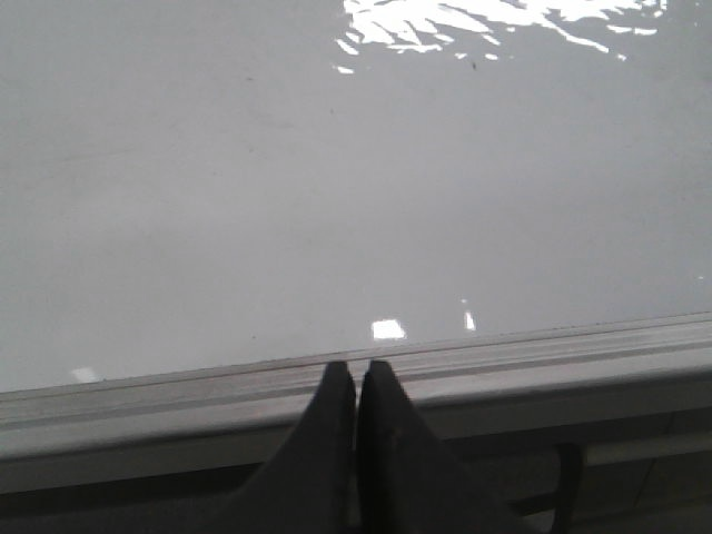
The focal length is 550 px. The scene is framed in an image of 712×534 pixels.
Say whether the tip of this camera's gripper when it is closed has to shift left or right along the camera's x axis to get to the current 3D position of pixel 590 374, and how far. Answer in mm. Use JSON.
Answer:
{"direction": "right", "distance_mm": 75}

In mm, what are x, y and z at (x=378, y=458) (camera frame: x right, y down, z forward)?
(3, 30, 77)

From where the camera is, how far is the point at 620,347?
0.606ft

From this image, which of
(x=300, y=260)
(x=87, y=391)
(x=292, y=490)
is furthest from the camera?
(x=300, y=260)

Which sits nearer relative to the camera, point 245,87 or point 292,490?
point 292,490

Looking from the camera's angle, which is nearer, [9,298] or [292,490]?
[292,490]

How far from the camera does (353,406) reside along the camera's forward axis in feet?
0.303

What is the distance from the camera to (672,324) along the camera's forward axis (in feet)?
0.627

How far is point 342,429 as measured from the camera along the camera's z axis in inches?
3.33

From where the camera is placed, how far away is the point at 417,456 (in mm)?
78

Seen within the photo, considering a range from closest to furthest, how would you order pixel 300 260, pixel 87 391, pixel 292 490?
pixel 292 490, pixel 87 391, pixel 300 260

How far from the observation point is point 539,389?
0.173 m

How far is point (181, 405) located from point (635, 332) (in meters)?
0.152

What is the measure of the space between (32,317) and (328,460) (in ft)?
0.480

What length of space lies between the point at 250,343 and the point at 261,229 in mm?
41

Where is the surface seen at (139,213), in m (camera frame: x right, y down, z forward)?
(-0.078, -0.011, 0.198)

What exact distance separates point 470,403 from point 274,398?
62mm

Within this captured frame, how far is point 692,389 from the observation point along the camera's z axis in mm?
180

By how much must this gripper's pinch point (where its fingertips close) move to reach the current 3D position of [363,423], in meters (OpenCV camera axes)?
(0.001, -0.004, -0.026)

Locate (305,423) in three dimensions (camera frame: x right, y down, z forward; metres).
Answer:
(-0.008, 0.028, 0.086)

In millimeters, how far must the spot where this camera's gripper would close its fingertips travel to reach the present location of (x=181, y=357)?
87

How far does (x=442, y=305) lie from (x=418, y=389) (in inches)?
1.33

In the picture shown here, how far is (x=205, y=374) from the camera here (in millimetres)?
179

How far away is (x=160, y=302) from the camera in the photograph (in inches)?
7.28

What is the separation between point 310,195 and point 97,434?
0.104 meters

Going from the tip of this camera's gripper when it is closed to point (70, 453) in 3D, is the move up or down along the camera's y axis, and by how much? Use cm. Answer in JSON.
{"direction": "down", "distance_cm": 2.8}

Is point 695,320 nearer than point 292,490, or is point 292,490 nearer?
point 292,490
